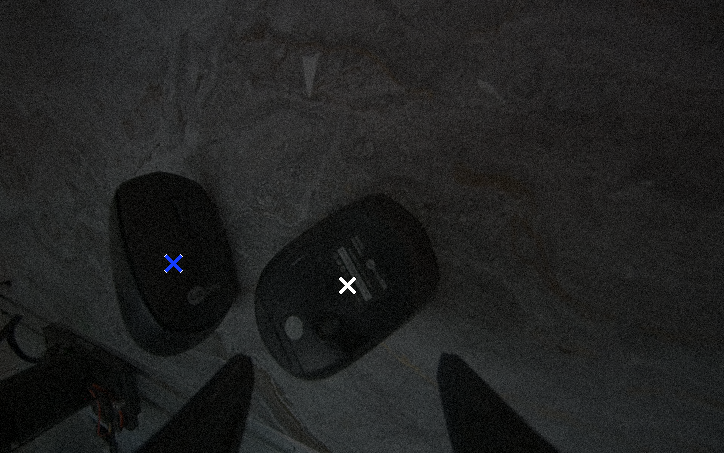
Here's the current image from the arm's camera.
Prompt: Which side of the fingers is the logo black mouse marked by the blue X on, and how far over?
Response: Best guess: 9 cm to the left.

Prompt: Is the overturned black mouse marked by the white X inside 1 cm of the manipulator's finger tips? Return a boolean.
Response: false

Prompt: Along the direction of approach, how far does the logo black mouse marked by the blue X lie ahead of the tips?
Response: Looks like 5 cm.

